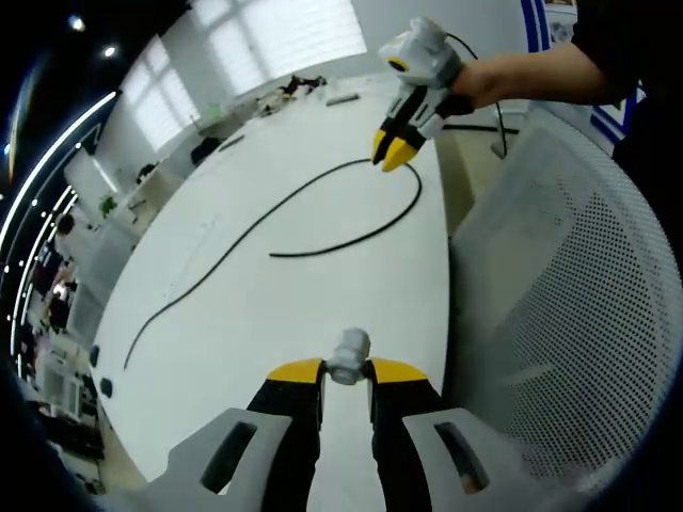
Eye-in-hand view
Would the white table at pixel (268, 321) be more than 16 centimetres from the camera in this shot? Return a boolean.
true
